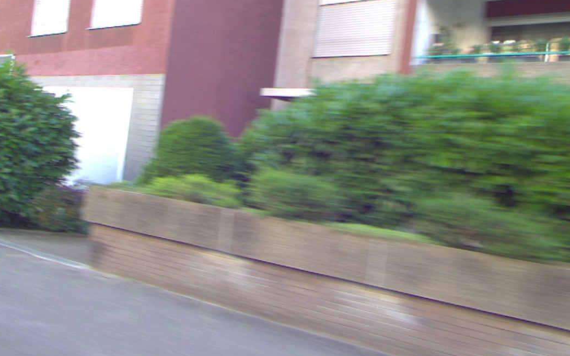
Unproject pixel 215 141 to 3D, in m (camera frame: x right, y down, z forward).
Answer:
(-0.84, -0.42, 6.38)

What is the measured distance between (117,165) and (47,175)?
11.1 ft

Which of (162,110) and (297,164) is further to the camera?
(162,110)

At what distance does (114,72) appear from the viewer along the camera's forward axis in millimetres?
11680

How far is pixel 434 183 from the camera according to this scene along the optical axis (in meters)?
4.58

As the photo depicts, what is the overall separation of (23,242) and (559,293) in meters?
6.53

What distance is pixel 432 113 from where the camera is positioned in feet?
15.6

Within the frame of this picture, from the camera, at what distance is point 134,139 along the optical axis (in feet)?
36.3

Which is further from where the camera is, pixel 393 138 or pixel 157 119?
pixel 157 119

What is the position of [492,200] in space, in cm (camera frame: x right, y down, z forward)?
(181, 20, 489)

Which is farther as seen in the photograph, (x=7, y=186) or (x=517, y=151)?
(x=7, y=186)

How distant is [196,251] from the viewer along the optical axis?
5.42 metres

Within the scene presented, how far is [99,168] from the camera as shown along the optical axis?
38.8ft

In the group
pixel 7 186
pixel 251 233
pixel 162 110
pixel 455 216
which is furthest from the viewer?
pixel 162 110

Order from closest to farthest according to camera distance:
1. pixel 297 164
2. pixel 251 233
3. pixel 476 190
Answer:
pixel 476 190 → pixel 251 233 → pixel 297 164

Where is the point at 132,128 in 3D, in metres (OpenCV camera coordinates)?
(-3.21, -1.00, 11.13)

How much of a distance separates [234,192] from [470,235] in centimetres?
239

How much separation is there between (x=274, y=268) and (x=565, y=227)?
2525 mm

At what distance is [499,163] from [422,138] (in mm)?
653

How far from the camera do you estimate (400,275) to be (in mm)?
4395

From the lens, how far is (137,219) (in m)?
5.73

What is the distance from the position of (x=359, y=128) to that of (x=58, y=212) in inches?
212

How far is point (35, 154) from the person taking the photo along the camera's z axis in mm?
7920
